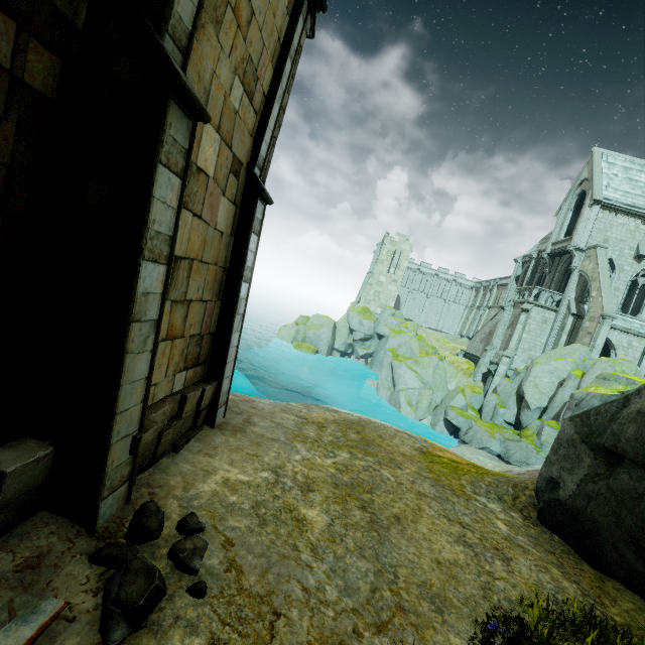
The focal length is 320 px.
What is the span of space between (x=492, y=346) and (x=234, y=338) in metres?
30.7

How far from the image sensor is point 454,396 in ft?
95.2

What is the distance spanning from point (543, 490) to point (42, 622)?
10268mm

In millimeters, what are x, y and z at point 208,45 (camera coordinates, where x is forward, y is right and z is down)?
(4918, -1744, -4219)

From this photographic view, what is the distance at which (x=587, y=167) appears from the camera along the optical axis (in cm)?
2977

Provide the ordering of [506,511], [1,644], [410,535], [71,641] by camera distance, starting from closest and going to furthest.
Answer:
[1,644] → [71,641] → [410,535] → [506,511]

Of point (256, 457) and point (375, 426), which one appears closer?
point (256, 457)

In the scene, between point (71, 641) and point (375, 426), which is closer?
point (71, 641)

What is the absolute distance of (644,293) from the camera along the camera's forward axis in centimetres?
3086

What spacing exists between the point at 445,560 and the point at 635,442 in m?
4.52

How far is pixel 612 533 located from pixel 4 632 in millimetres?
9715

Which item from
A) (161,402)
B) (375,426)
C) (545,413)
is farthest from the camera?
(545,413)

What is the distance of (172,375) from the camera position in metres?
6.17

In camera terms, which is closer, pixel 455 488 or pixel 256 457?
pixel 256 457

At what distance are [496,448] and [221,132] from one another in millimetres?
25094

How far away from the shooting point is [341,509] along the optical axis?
6480 mm

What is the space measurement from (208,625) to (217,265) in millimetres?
5819

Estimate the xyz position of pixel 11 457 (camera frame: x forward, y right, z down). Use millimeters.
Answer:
(3594, -3465, 1499)

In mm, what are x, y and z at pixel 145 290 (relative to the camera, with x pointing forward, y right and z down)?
(4188, -2297, -412)

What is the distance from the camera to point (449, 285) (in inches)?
2539

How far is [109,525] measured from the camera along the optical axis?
172 inches

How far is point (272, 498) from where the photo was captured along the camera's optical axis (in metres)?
6.18

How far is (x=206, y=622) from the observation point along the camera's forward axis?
3.65 meters
